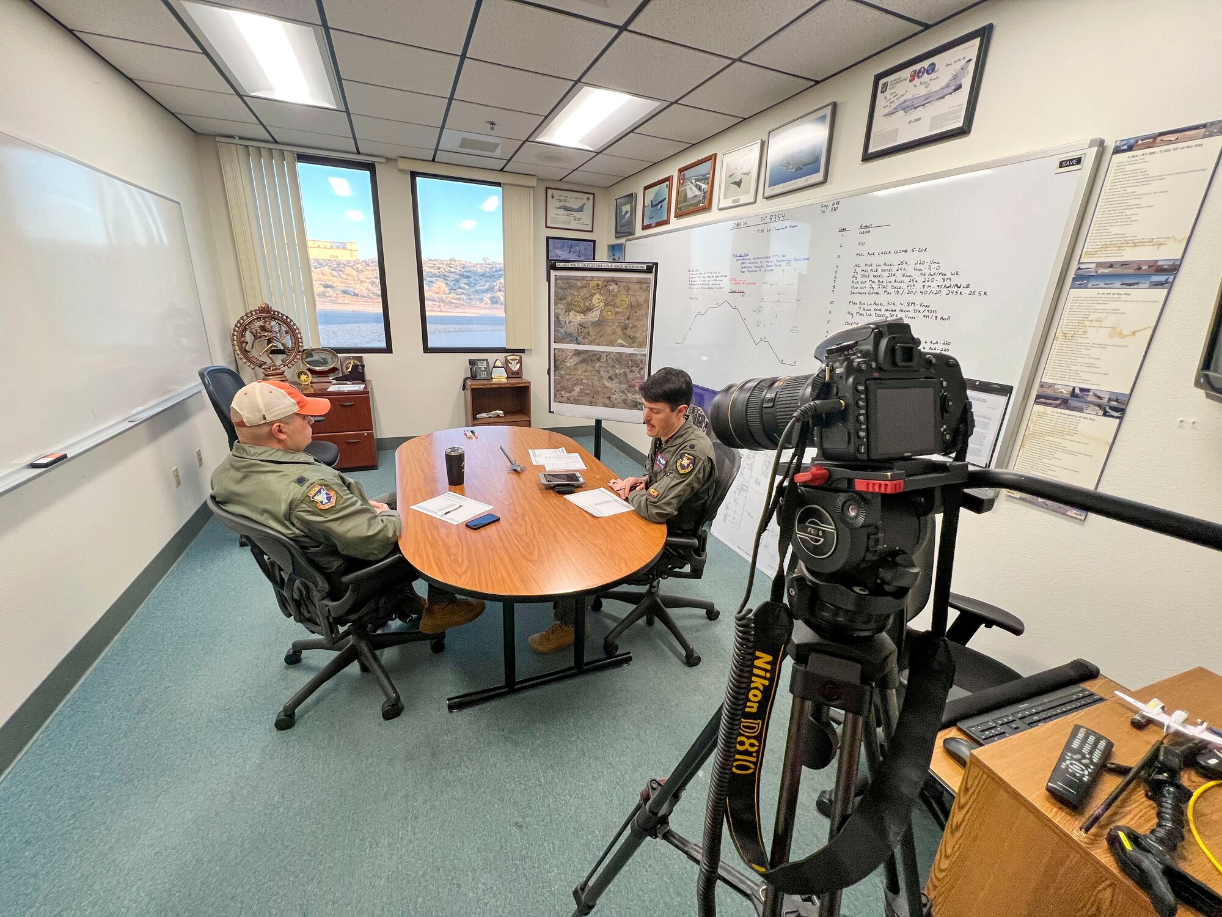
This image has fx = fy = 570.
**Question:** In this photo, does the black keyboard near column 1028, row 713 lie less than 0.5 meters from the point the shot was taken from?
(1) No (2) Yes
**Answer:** (1)

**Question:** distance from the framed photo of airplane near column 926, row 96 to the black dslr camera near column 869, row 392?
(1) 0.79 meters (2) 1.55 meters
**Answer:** (2)

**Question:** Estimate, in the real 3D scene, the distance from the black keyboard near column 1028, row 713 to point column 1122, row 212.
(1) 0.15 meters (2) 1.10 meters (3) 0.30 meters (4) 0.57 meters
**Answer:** (2)

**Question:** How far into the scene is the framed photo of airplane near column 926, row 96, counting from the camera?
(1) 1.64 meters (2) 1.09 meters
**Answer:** (1)

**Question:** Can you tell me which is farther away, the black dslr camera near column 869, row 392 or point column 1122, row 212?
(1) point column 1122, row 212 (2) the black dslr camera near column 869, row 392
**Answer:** (1)

